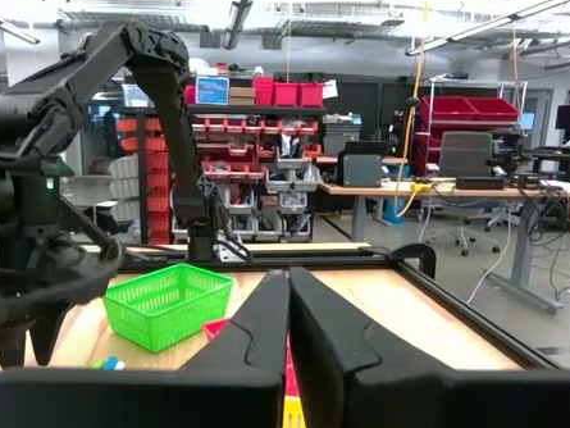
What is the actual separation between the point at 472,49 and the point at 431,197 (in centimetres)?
332.4

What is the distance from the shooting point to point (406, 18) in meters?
4.51

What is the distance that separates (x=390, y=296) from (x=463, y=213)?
367.8cm

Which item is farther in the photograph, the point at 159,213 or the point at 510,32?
the point at 510,32

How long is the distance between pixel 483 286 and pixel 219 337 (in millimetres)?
3117

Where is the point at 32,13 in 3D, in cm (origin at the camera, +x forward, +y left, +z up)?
(412.4, 268.0, 213.4)

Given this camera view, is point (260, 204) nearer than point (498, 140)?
Yes

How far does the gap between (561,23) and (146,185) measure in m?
4.79

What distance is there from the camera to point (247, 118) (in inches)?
85.39

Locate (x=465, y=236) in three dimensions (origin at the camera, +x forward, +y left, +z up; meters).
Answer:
(3.714, -1.526, -0.191)

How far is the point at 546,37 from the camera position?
4845 millimetres

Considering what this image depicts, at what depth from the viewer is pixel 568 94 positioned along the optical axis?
4961 mm

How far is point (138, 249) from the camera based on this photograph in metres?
0.82

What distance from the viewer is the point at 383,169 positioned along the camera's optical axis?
241.2cm

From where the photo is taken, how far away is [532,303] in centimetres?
264.9

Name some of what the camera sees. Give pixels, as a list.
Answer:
- green basket [167,303]

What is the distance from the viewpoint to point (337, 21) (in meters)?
4.41

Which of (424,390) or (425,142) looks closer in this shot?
(424,390)
